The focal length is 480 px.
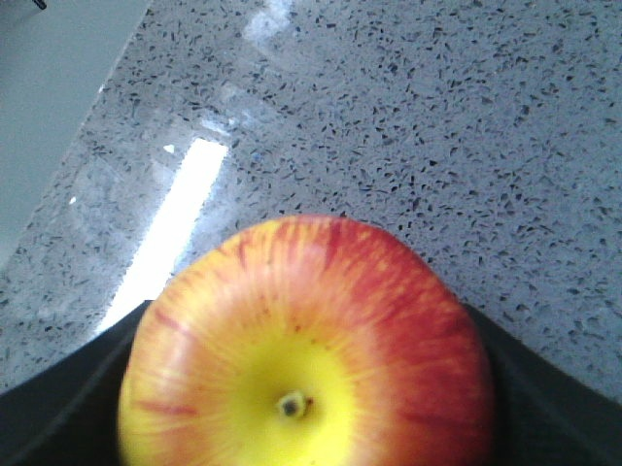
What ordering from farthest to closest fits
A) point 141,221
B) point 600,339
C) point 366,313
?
1. point 141,221
2. point 600,339
3. point 366,313

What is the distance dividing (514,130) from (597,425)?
100 millimetres

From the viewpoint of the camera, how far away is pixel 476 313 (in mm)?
101

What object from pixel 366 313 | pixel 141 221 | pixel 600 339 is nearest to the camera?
pixel 366 313

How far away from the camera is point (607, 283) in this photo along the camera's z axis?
137mm

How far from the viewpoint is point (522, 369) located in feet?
0.294

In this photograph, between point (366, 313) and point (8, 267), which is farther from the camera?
point (8, 267)

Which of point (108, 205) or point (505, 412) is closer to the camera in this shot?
point (505, 412)

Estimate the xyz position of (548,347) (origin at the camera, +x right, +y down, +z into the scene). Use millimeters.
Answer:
(65, 36, 134)

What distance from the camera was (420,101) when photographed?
0.160 meters

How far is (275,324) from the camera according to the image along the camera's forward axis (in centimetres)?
8.2

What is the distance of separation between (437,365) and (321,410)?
0.068 feet

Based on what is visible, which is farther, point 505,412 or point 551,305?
point 551,305

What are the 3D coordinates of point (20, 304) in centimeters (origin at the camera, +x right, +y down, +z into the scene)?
(-9.2, 2.8, 15.3)

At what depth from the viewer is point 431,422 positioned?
7.6 centimetres

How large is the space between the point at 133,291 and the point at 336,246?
0.091m

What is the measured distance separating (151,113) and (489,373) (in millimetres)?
136

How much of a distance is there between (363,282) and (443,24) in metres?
0.122

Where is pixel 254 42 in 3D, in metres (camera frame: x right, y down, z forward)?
(-0.021, -0.063, 0.174)

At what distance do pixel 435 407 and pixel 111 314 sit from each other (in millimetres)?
109

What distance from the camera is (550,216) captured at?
0.144 m

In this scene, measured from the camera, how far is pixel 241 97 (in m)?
0.167

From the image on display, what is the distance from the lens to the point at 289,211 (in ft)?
0.501
